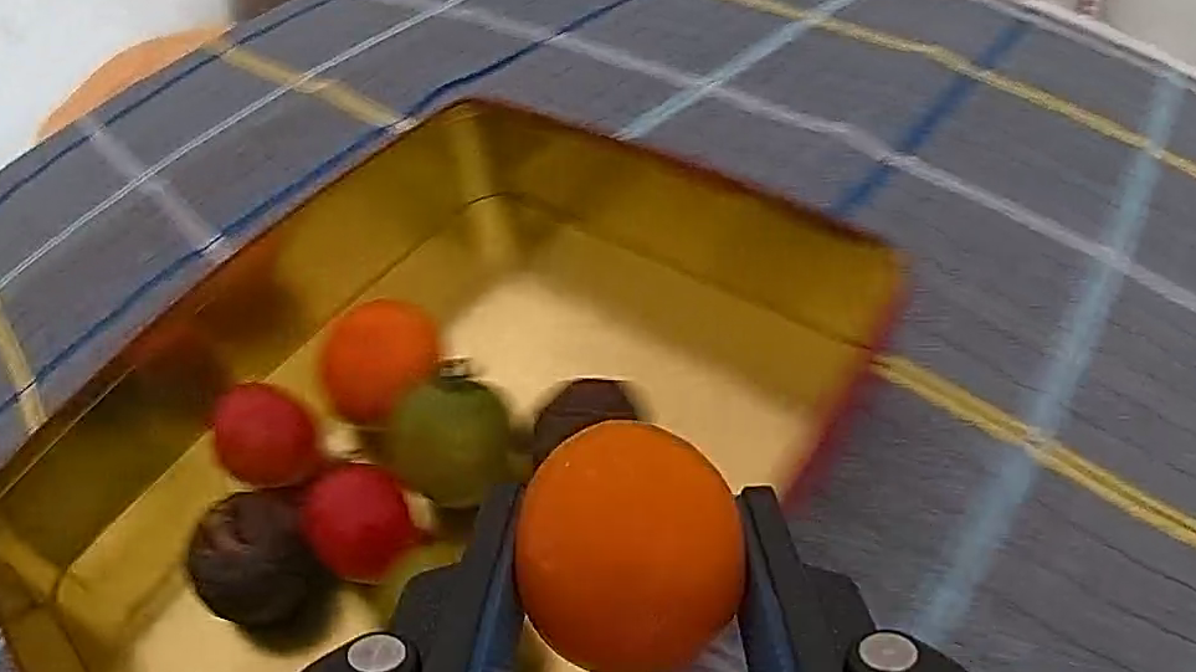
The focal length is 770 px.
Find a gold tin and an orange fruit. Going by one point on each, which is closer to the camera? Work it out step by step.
Gold tin: pixel (49, 626), depth ~ 16.7 cm
Orange fruit: pixel (630, 548), depth ~ 9.7 cm
Comparison: 9.7 < 16.7
Closer: orange fruit
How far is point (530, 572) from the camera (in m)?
0.099
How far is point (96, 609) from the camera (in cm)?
18.6
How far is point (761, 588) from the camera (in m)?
0.091
